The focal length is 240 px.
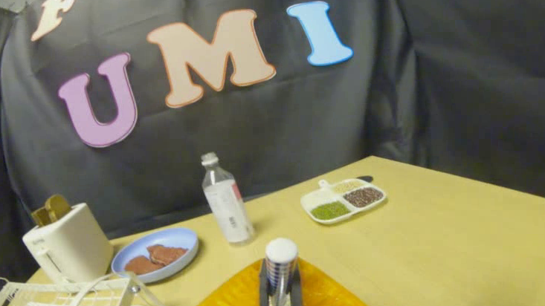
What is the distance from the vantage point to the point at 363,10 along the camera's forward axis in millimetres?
741

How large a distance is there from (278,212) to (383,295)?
0.344 meters

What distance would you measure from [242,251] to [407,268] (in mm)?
281

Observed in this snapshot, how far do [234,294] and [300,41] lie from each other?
84.8 centimetres

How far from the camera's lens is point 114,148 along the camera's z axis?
26.64 inches

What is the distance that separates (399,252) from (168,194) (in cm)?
69.4

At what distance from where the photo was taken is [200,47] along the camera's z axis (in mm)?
685

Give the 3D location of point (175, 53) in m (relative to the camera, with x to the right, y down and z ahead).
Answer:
(-0.308, -0.367, 0.671)

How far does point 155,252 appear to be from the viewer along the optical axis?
0.422m

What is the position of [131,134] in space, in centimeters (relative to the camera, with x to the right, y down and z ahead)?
(-45.1, -7.3, 68.4)

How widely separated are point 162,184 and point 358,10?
1021 mm

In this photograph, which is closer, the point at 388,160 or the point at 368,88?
the point at 388,160

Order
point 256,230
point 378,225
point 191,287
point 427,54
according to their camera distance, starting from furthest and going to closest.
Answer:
1. point 427,54
2. point 256,230
3. point 378,225
4. point 191,287

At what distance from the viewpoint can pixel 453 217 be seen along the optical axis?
316 millimetres

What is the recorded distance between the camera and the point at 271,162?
0.797 m

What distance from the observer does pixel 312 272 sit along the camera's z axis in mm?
109

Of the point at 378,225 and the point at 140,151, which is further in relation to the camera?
the point at 140,151

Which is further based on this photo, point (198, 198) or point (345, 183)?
point (198, 198)

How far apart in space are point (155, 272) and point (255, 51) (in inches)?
28.94

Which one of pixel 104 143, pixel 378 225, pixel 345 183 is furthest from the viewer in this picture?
pixel 104 143

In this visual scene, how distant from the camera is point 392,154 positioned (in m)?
0.836

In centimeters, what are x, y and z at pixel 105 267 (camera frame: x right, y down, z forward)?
(-36.9, 27.5, 38.0)

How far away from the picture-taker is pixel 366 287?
24.1cm
